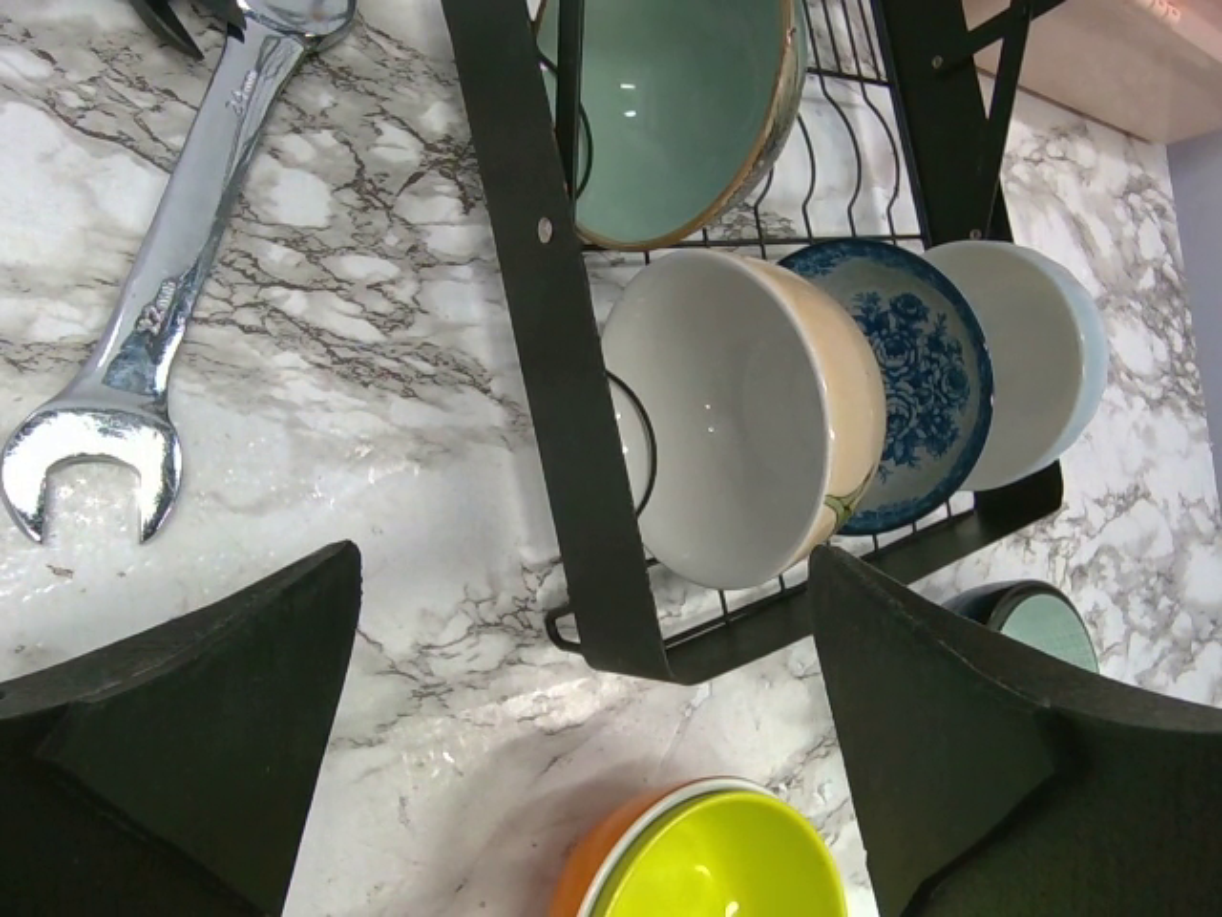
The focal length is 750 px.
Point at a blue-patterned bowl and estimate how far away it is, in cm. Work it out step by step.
Location: (919, 323)
Opposite edges: (869, 242), (930, 510)
Apparent span = sqrt((930 - 869)**2 + (510 - 242)**2) = 275 px
Physical span ~ 10.8 cm
Depth = focal length * physical span / apparent span = 750 * 10.8 / 275 = 29.5 cm
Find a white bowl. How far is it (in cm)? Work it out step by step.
Location: (1041, 323)
Opposite edges: (1007, 243), (1044, 467)
Apparent span = sqrt((1044 - 1007)**2 + (467 - 243)**2) = 227 px
Physical span ~ 10.0 cm
Depth = focal length * physical span / apparent span = 750 * 10.0 / 227 = 33.0 cm
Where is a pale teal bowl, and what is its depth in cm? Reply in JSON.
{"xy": [690, 81], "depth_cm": 27.4}
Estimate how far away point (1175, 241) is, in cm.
71.5
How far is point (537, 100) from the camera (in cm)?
23.9
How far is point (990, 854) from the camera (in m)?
0.078
